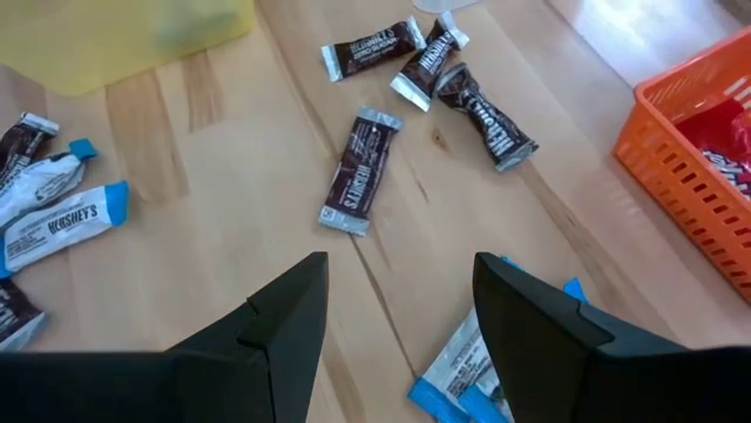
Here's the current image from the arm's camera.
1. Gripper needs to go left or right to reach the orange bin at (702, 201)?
Right.
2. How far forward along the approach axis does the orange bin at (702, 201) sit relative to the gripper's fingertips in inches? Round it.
Approx. 4 inches.
